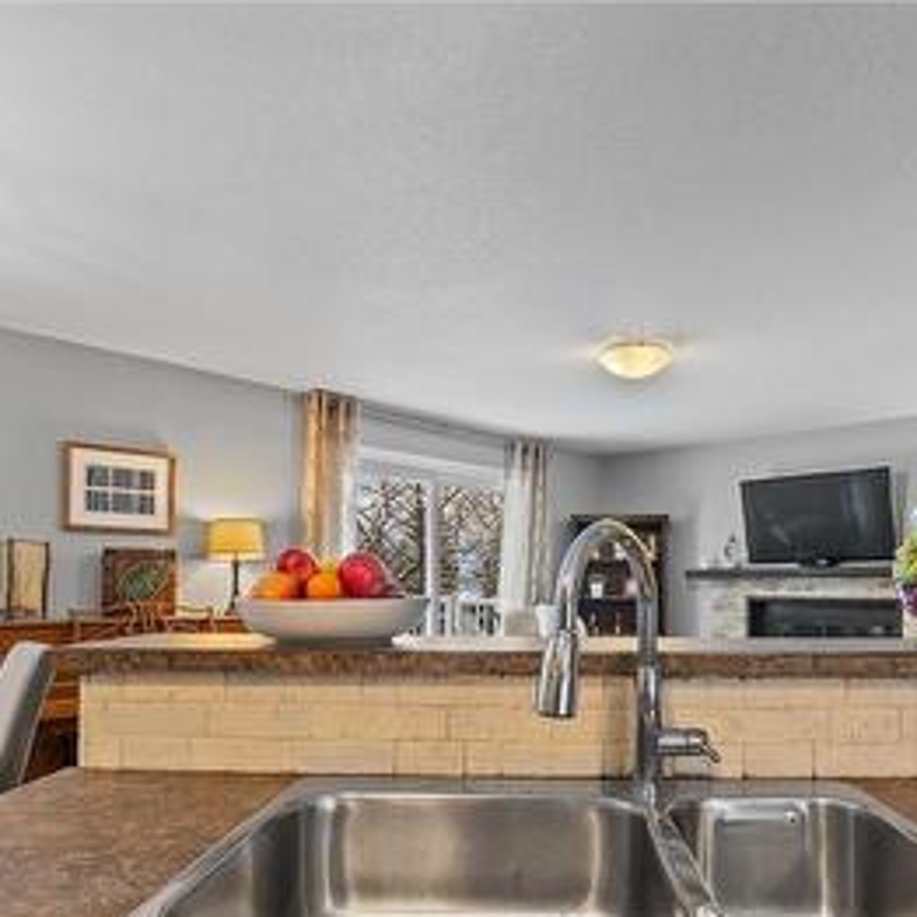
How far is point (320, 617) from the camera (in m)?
1.307
